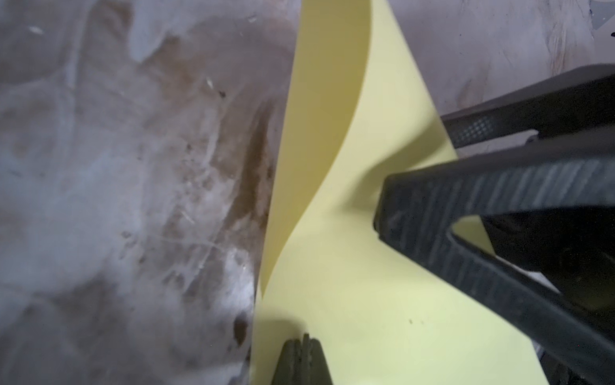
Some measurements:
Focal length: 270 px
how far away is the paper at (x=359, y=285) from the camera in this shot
Somewhere near 102 mm.
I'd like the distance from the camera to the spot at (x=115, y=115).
About 69 mm.
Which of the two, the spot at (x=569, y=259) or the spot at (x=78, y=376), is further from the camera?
My answer is the spot at (x=569, y=259).
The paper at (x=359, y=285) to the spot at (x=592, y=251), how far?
roughly 77 mm
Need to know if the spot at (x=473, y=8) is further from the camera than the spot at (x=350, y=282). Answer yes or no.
yes
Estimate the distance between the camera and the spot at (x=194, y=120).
It's about 80 mm away.
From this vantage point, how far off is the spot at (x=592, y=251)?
I'd say 90 mm.
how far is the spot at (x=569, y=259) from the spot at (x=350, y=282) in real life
Somewhere around 78 mm.
